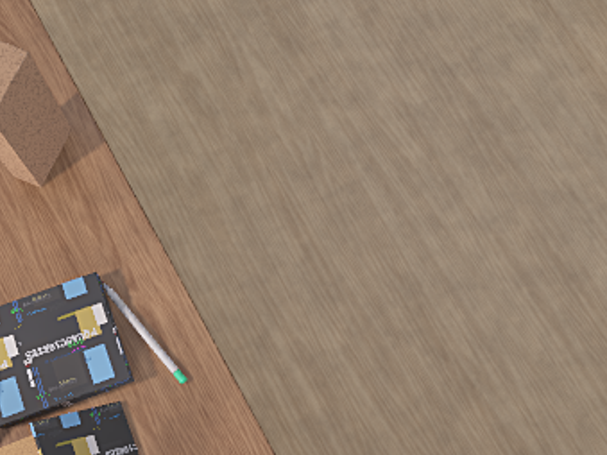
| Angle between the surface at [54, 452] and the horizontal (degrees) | 37 |
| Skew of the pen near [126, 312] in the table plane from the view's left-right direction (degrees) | 49 |
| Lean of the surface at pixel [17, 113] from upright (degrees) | 0 |
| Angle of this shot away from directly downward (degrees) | 20 |
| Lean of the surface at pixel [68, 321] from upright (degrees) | 90 |
